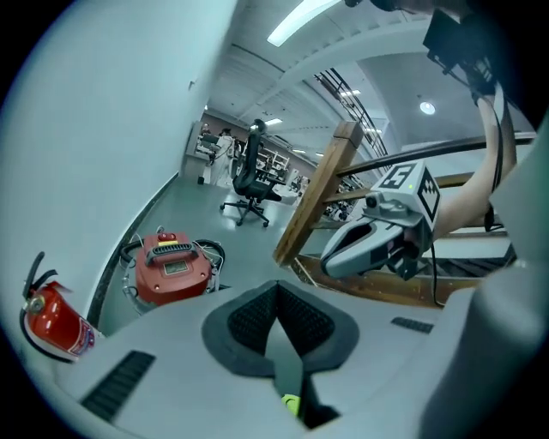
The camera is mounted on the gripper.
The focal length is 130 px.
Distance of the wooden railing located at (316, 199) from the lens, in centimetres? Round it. The camera is 90 cm from the wooden railing located at (316, 199).
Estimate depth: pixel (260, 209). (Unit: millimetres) Maybe 1931 mm.
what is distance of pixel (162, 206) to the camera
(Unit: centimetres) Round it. About 110 cm from the camera.
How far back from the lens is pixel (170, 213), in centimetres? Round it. It's 106 cm away.
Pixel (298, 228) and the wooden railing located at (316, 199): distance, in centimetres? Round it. That's roughly 26 cm.
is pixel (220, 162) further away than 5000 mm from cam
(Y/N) N
